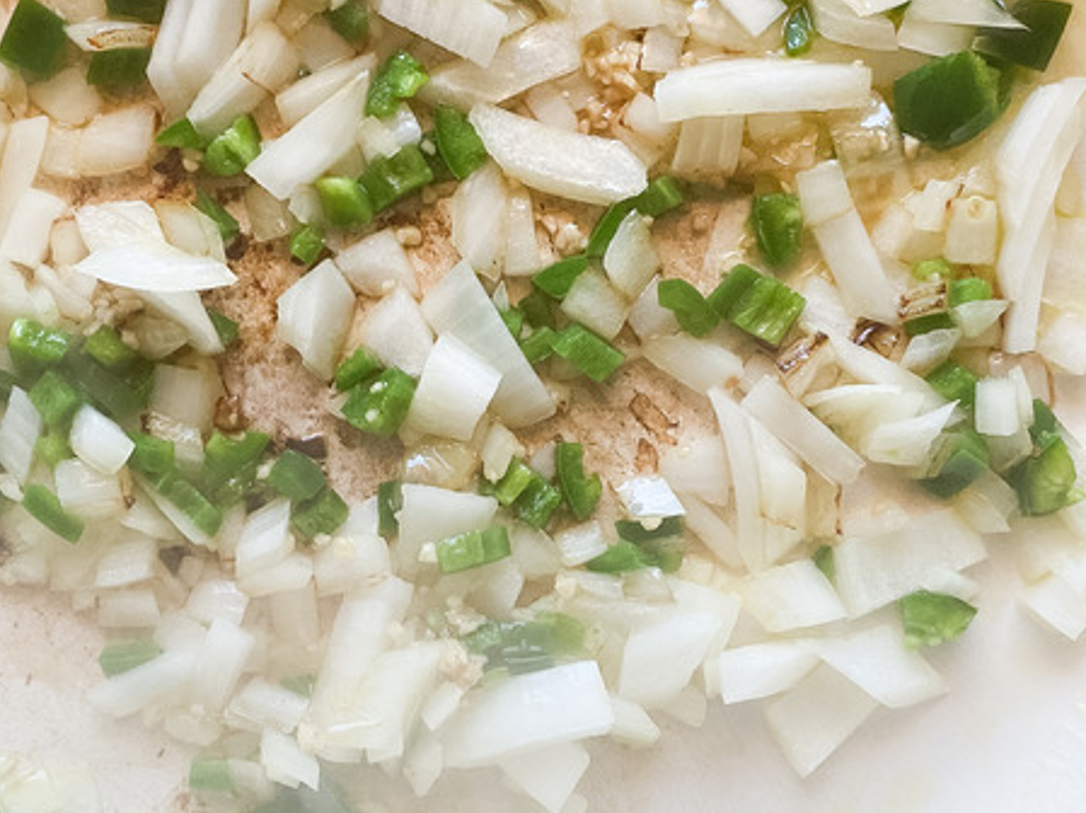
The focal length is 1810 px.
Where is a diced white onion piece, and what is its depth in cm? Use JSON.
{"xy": [1033, 199], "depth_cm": 23.7}
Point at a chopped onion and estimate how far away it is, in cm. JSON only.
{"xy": [763, 88], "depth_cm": 23.3}
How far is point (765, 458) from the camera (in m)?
0.23
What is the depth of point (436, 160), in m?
0.24
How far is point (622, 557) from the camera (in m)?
0.24
